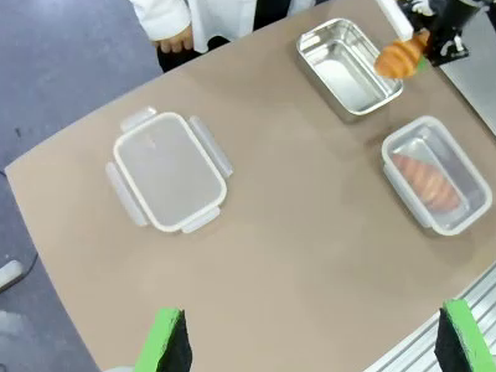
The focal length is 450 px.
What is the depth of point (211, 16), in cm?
79.1
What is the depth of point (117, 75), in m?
1.637
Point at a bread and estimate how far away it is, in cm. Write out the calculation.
Position in the image: (402, 55)
Opposite edges: (398, 40), (412, 75)
Apparent size = sqrt((412 - 398)^2 + (75 - 40)^2) = 38 px
Physical size: about 5.7 cm
Distance from the camera = focal length * physical size / apparent size = 450 * 5.7 / 38 = 67.5 cm
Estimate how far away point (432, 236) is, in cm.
73.8
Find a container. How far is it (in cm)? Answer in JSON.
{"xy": [350, 70], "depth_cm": 81.5}
